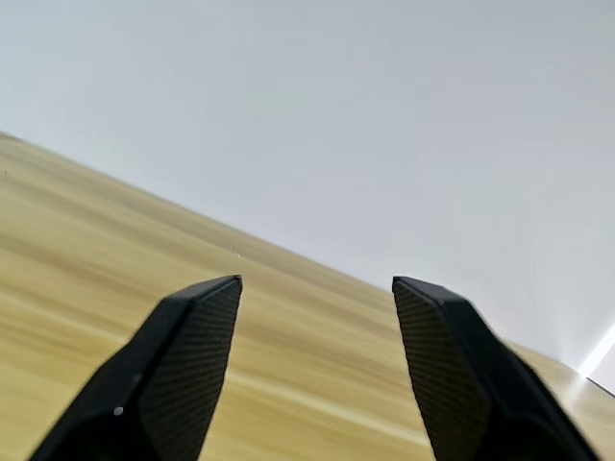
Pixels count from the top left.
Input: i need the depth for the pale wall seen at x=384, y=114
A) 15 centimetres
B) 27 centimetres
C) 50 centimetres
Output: C)
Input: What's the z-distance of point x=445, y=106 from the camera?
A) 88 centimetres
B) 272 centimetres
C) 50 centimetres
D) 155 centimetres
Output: C)
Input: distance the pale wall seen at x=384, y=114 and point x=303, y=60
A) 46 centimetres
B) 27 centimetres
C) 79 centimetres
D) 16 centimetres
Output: D)
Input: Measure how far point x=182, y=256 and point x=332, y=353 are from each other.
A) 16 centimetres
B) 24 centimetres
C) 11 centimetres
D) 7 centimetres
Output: B)
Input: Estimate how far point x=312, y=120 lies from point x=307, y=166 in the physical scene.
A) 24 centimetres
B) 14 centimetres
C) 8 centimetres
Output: C)
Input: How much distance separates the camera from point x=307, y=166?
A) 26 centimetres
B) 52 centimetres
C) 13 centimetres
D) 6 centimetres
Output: B)
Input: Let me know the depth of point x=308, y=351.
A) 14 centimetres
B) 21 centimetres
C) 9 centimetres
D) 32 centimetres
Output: D)
